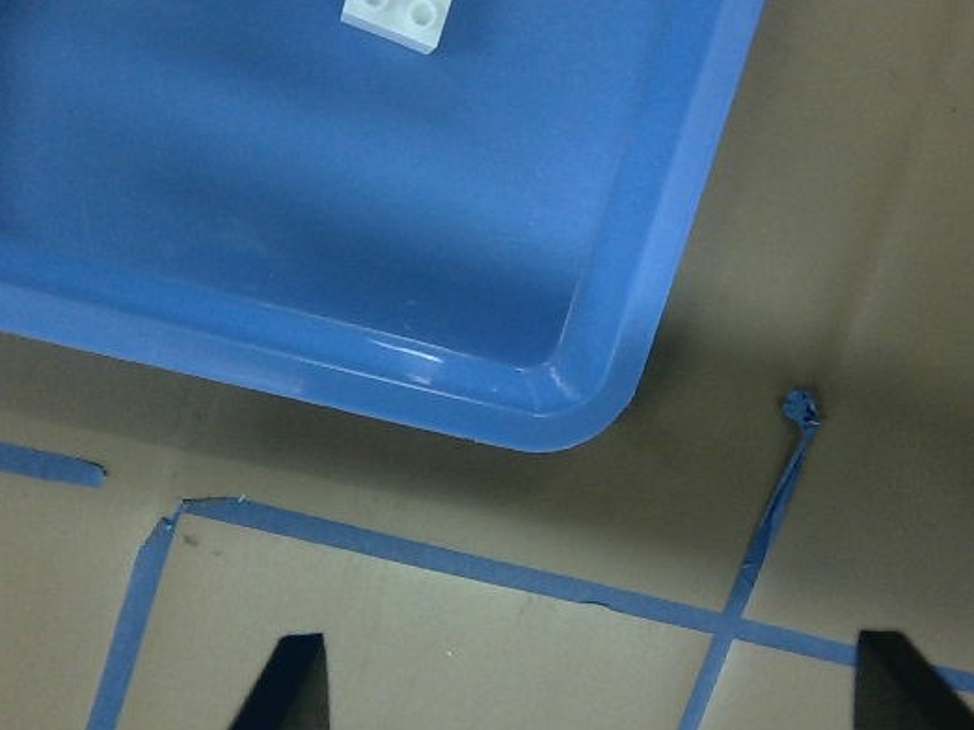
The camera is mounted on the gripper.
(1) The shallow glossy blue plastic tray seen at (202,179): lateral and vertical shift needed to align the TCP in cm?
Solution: Left 12.2 centimeters; up 9.5 centimeters.
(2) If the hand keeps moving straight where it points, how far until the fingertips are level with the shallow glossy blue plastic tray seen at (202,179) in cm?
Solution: 14.1 centimeters.
